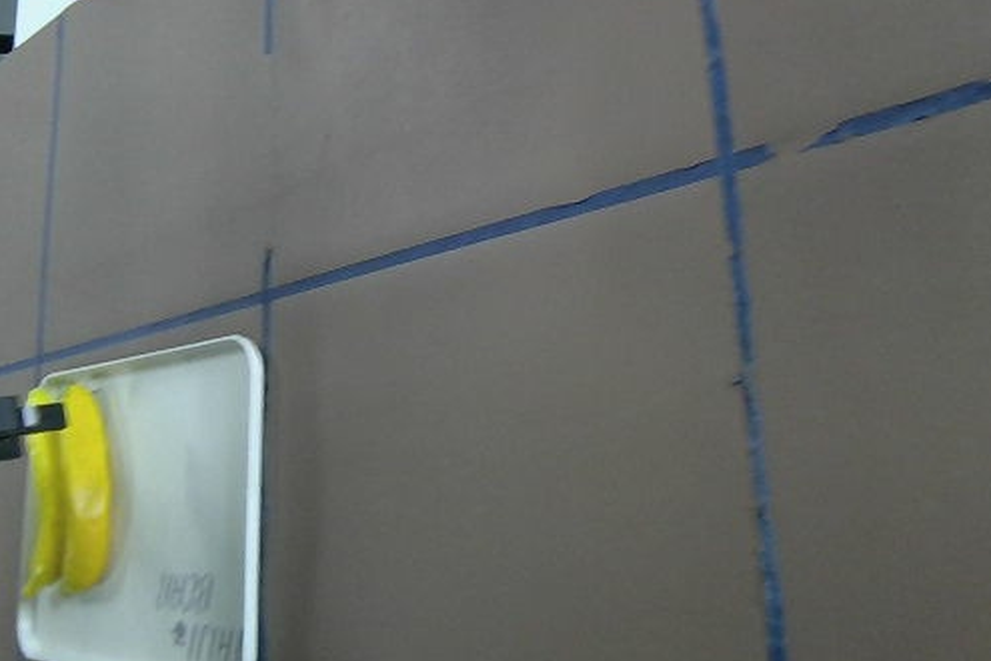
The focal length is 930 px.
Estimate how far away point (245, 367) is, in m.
0.729
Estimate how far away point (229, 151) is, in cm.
79.5
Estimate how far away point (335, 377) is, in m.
0.661
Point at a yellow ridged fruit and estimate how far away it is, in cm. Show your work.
Pixel: (83, 441)
Edges: (84, 389), (88, 587)
Span in the image = √((88 - 84)² + (587 - 389)²) = 198 px
Real span ≈ 17.6 cm
Depth = focal length · real span / span in the image = 930 · 17.6 / 198 = 82.7 cm
